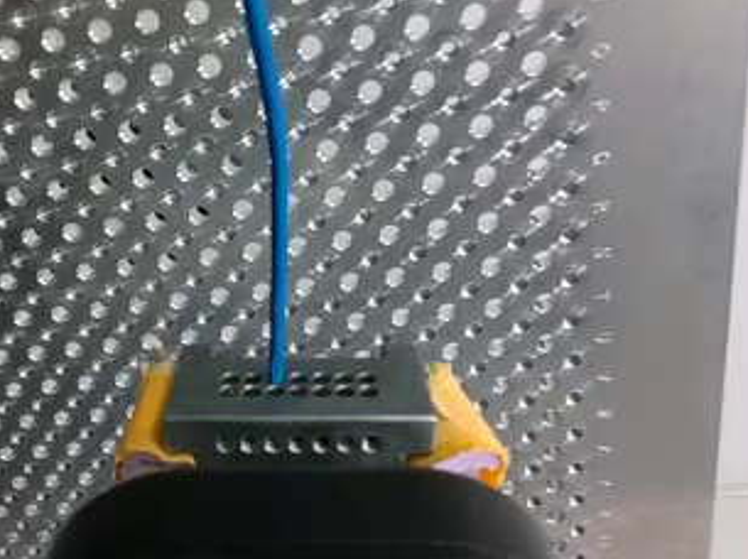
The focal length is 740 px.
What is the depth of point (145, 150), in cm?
30.9
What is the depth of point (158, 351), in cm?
35.5
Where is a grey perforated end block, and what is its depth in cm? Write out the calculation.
Position in the image: (349, 413)
Edges: (167, 408), (430, 405)
Apparent size = √((430 − 167)² + (408 − 405)²) = 263 px
Physical size ≈ 4.0 cm
Depth = focal length × physical size ÷ apparent size = 740 × 4.0 ÷ 263 = 11.3 cm
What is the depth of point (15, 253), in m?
0.342
